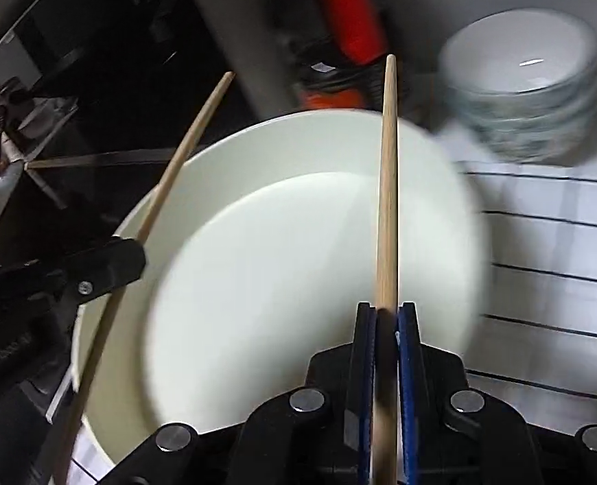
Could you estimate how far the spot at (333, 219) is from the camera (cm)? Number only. 32.2
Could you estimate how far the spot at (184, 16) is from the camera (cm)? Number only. 35.9
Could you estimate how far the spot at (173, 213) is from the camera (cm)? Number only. 36.8
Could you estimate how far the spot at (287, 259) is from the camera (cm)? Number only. 31.8
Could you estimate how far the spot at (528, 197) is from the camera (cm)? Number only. 26.9
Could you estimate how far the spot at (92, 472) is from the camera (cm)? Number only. 28.4
